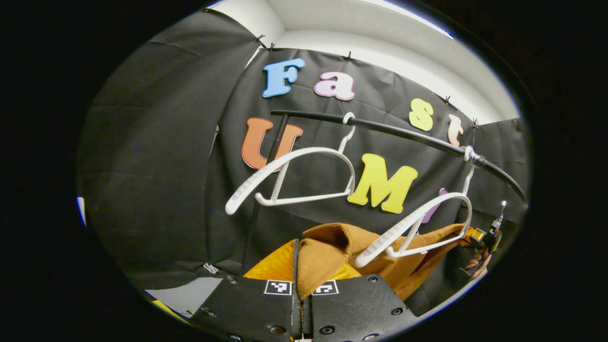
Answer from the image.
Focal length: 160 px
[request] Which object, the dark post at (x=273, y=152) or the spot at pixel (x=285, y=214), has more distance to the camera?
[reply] spot at pixel (x=285, y=214)
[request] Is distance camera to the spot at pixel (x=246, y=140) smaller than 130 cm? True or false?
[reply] true
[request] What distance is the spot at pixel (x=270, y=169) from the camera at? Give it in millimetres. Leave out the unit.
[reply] 137
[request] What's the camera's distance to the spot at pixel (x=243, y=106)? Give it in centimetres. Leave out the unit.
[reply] 73.2
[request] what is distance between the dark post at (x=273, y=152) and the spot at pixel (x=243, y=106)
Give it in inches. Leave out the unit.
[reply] 23.3
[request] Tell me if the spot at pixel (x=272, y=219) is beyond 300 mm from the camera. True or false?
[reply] true
